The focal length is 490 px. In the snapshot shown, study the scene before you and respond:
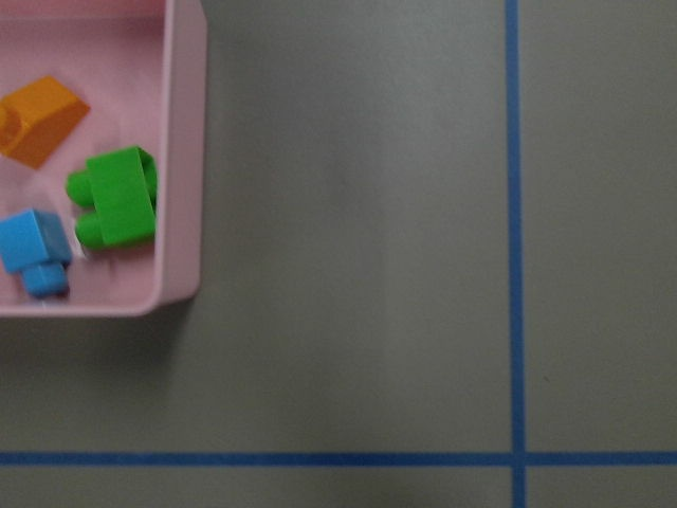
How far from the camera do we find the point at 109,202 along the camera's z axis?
335 mm

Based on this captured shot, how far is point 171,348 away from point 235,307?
5.5cm

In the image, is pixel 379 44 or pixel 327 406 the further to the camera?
pixel 379 44

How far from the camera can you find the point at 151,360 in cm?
35.6

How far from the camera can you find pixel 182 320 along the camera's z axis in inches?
14.11

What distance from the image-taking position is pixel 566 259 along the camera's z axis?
1.184 ft

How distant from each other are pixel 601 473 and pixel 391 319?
0.184 metres

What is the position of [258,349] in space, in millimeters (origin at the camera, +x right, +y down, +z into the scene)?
(-59, 71, 356)

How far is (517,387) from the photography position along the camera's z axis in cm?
35.2

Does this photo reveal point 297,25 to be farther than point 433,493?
Yes

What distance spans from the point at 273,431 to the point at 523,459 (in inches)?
7.05

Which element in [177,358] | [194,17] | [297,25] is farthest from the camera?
[297,25]

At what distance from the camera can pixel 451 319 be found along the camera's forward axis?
0.357 m

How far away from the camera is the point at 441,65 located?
1.233 feet

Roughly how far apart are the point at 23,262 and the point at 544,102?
39.2 centimetres

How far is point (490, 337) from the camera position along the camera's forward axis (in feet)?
1.168

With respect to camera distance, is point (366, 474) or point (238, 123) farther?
point (238, 123)

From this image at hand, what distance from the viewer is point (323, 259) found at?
36.2 centimetres

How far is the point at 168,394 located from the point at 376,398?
150mm

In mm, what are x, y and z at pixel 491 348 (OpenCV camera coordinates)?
(110, 70, 355)

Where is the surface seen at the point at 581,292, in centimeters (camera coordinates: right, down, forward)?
(17.7, 2.9, 35.9)

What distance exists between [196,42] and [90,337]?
22.3 centimetres

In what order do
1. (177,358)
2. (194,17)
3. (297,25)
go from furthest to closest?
(297,25)
(177,358)
(194,17)
